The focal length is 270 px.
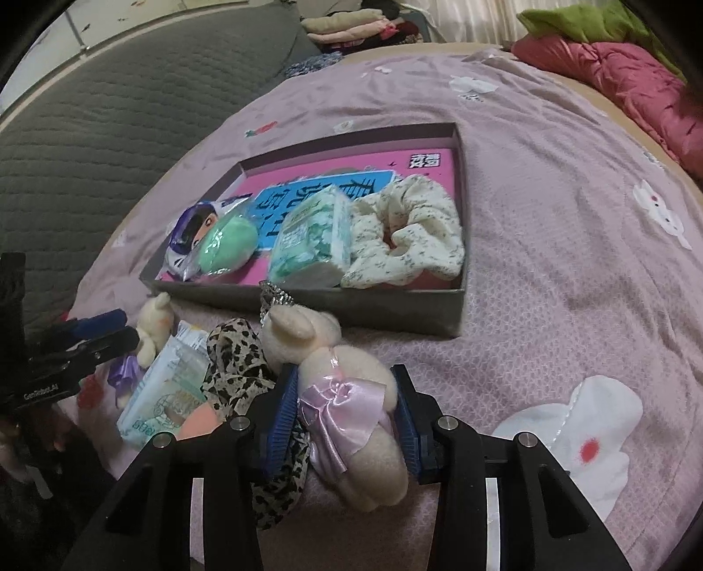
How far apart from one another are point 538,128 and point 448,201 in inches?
9.33

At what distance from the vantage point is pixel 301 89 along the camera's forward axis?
564 mm

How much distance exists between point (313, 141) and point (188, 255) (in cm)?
20.0

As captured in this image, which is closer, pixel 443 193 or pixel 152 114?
pixel 443 193

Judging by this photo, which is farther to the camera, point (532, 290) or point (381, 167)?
point (381, 167)

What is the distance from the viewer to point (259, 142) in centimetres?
41.7

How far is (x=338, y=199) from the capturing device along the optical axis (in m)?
0.173

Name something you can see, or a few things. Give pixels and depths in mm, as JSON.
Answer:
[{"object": "pink bow", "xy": [347, 386], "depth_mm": 97}, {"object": "shallow grey box", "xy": [395, 307], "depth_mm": 128}, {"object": "green sponge", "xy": [226, 248], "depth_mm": 183}, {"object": "leopard scrunchie", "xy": [242, 356], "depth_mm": 125}, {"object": "floral scrunchie", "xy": [409, 228], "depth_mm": 130}, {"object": "tissue pack", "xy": [313, 239], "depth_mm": 149}]

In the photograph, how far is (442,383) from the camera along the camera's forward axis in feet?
0.399

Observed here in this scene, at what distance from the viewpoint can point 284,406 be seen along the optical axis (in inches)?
3.42

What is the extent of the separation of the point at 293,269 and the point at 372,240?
5.0 centimetres

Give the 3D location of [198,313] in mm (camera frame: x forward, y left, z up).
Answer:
(204, 125, -10)

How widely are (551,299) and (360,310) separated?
11.5 cm

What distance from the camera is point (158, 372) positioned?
0.128 metres

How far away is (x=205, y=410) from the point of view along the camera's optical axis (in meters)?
0.131

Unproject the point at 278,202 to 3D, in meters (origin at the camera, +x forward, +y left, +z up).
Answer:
(0.270, 0.073, 0.106)

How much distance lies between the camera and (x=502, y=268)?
146mm

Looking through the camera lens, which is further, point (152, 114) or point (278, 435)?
point (152, 114)
